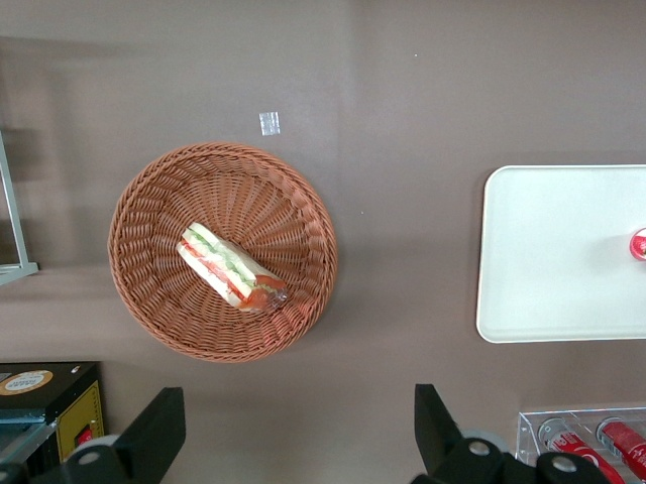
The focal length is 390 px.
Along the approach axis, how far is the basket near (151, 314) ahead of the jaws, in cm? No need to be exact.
36 cm
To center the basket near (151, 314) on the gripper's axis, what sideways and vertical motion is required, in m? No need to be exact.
0.22 m left / 0.10 m down
